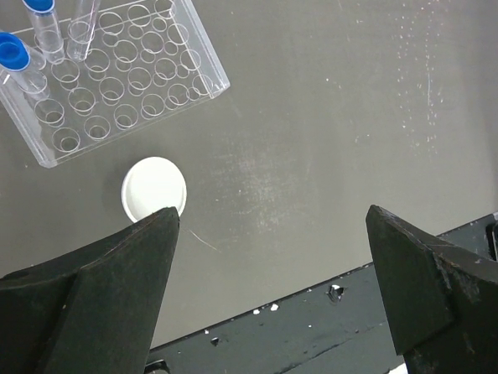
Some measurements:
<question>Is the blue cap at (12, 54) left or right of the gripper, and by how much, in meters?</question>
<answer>0.120 m to the left</answer>
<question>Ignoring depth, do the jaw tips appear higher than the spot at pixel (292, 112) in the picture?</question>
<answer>no</answer>
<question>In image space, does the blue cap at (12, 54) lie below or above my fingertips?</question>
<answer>above</answer>
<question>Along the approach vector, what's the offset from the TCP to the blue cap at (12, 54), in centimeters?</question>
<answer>about 5.5 cm</answer>
